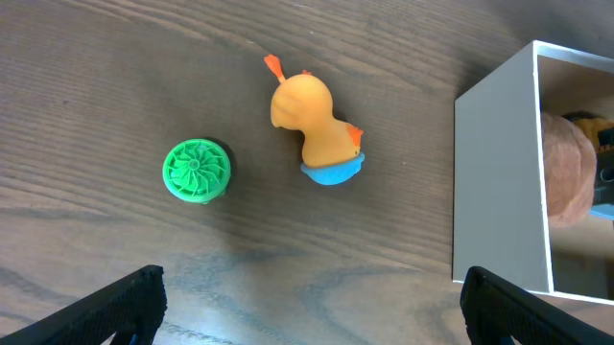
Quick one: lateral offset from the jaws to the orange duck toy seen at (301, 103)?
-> Left by 0.005 m.
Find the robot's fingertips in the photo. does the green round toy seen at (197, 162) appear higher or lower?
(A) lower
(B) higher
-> B
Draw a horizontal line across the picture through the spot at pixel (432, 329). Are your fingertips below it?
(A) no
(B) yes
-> A
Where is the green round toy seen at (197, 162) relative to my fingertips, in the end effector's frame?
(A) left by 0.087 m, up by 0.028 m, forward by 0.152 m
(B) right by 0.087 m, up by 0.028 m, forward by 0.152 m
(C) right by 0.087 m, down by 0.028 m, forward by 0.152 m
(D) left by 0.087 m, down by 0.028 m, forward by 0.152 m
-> D
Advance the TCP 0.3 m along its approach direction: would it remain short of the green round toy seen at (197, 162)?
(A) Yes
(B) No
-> B
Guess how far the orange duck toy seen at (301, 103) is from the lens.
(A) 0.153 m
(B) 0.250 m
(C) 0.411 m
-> B
